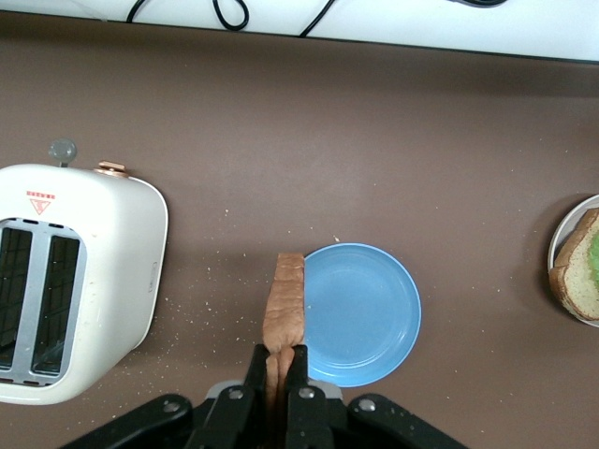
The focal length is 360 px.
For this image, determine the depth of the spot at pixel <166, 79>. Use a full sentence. In this image, the depth of the spot at pixel <166, 79> is roughly 47.6 centimetres.
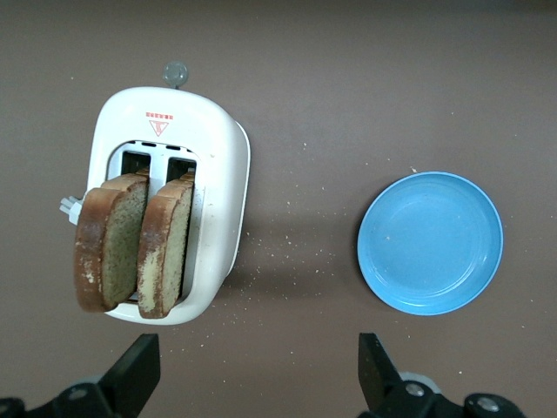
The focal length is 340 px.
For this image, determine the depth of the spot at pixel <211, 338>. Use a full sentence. In this image, the depth of the spot at pixel <211, 338> is roughly 48.9 centimetres.
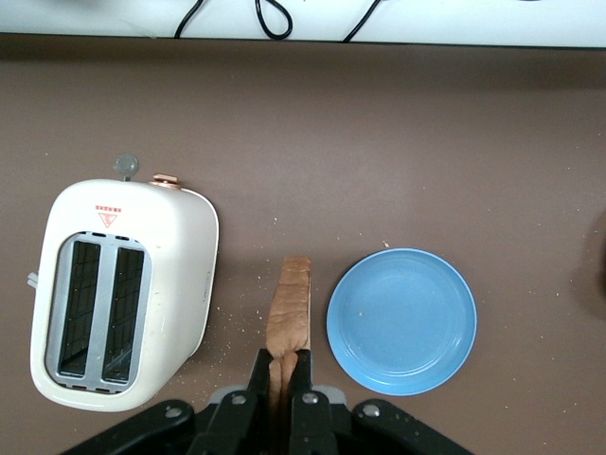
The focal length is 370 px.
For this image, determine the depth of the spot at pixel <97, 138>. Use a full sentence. In this image, the depth of the spot at pixel <97, 138> is roughly 49.2 centimetres.
